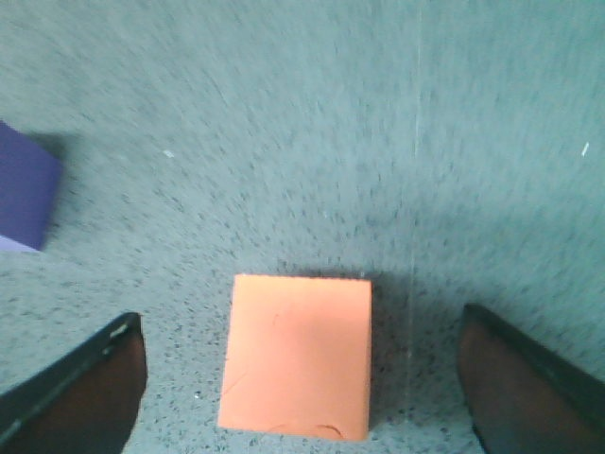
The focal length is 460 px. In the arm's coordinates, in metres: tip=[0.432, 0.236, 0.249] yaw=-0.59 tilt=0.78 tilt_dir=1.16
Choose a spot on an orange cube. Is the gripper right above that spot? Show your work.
Orange cube: at (297, 377)
Going straight down, the gripper lands at: (344, 370)
Gap right in the image ≈ -0.019 m
Gap up in the image ≈ -0.002 m
Image right, in the arm's axes = (cos(yaw), sin(yaw)) = (cos(-0.59), sin(-0.59)) = (0.831, -0.556)
Image up, in the arm's axes = (-sin(yaw), cos(yaw)) = (0.556, 0.831)
Move = gap right × image right + gap up × image up = -0.019 × (0.831, -0.556) + (-0.002) × (0.556, 0.831) = (-0.017, 0.009) m
Target = tip + move = (0.432, 0.236) + (-0.017, 0.009) = (0.415, 0.245) m
Length of the move = √((-0.017)² + 0.009²) = 0.019 m
Lined up (within 0.02 m)? 0.019 < 0.02, so yes
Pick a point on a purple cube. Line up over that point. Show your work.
Purple cube: at (30, 172)
Going straight down, the gripper lands at: (344, 370)
Gap right in the image ≈ -0.178 m
Gap up in the image ≈ 0.117 m
Image right, in the arm's axes = (cos(yaw), sin(yaw)) = (cos(-0.59), sin(-0.59)) = (0.831, -0.556)
Image up, in the arm's axes = (-sin(yaw), cos(yaw)) = (0.556, 0.831)
Move = gap right × image right + gap up × image up = -0.178 × (0.831, -0.556) + 0.117 × (0.556, 0.831) = (-0.083, 0.196) m
Target = tip + move = (0.432, 0.236) + (-0.083, 0.196) = (0.349, 0.432) m
Length of the move = √((-0.083)² + 0.196²) = 0.213 m
Lined up to begin with (within 0.02 m)? 0.213 ≥ 0.02, so no
